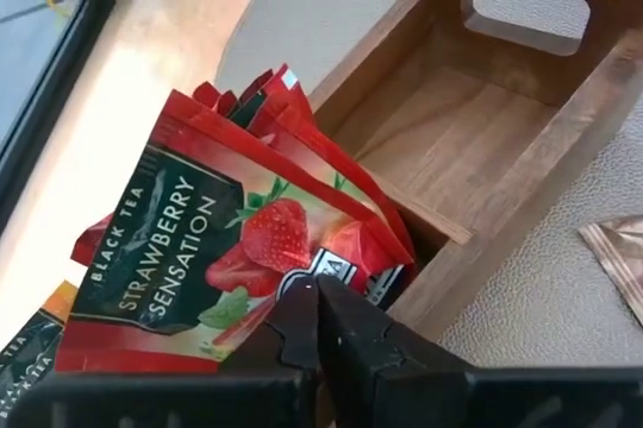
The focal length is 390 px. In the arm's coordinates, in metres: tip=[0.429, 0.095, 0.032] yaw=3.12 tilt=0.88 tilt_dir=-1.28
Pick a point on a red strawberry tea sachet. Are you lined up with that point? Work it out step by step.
Red strawberry tea sachet: pixel (230, 225)
Spot straight below the gripper: (312, 284)
Gap right in the image ~ -0.015 m
Gap up in the image ~ 0.012 m
Image right, in the arm's axes = (cos(yaw), sin(yaw)) = (cos(3.12), sin(3.12)) = (-1.000, 0.022)
Image up, in the arm's axes = (-sin(yaw), cos(yaw)) = (-0.022, -1.000)
Move = gap right * image right + gap up * image up = -0.015 * (-1.000, 0.022) + 0.012 * (-0.022, -1.000) = (0.015, -0.012) m
Goal = tip + move = (0.429, 0.095) + (0.015, -0.012) = (0.444, 0.083) m
Distance to move = sqrt(0.015**2 + (-0.012)**2) = 0.019 m
Lined up (within 0.02 m)? 0.019 < 0.02, so yes
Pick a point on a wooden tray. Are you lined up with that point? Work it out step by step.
Wooden tray: pixel (462, 102)
Spot straight below the gripper: (312, 284)
Gap right in the image ~ 0.056 m
Gap up in the image ~ 0.078 m
Image right, in the arm's axes = (cos(yaw), sin(yaw)) = (cos(3.12), sin(3.12)) = (-1.000, 0.022)
Image up, in the arm's axes = (-sin(yaw), cos(yaw)) = (-0.022, -1.000)
Move = gap right * image right + gap up * image up = 0.056 * (-1.000, 0.022) + 0.078 * (-0.022, -1.000) = (-0.058, -0.077) m
Goal = tip + move = (0.429, 0.095) + (-0.058, -0.077) = (0.371, 0.018) m
Distance to move = sqrt((-0.058)**2 + (-0.077)**2) = 0.096 m
Lined up (within 0.02 m)? 0.096 >= 0.02, so no
